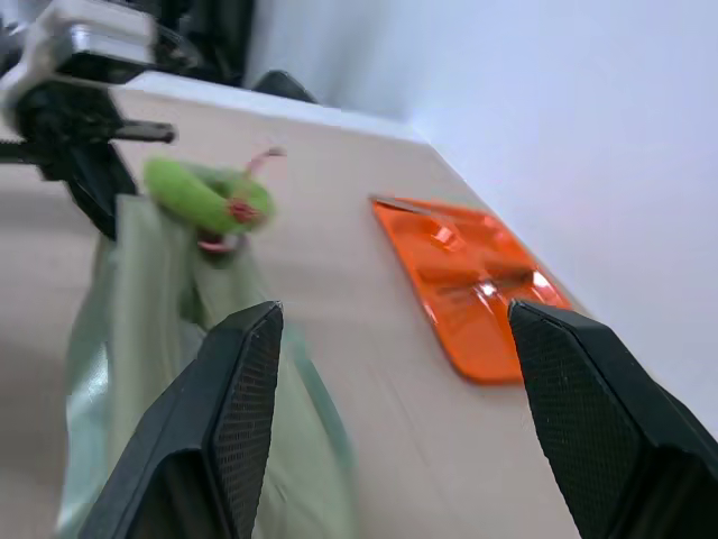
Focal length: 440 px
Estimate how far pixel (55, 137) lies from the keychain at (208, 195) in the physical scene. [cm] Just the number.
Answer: 9.5
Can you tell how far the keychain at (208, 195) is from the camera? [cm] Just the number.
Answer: 25.1
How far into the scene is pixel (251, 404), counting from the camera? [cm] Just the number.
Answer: 7.5
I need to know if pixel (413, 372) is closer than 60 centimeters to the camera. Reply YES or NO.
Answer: YES
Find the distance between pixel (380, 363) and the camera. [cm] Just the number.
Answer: 41.9
